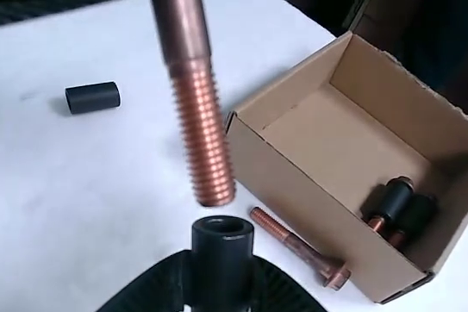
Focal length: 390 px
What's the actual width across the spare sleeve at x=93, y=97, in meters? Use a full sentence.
The breadth of the spare sleeve at x=93, y=97 is about 0.018 m.

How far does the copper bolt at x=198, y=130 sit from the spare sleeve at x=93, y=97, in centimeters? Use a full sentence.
Taking depth into account, the spare sleeve at x=93, y=97 and the copper bolt at x=198, y=130 are 20.6 cm apart.

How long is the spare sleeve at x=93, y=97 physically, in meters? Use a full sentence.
The overall length of the spare sleeve at x=93, y=97 works out to 0.036 m.

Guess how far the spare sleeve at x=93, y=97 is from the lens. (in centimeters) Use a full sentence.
The spare sleeve at x=93, y=97 lies at roughly 27.0 cm from the camera.

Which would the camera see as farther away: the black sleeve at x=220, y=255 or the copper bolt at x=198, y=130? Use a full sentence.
Checking the black sleeve at x=220, y=255 against the copper bolt at x=198, y=130, the farther from the camera turns out to be the black sleeve.

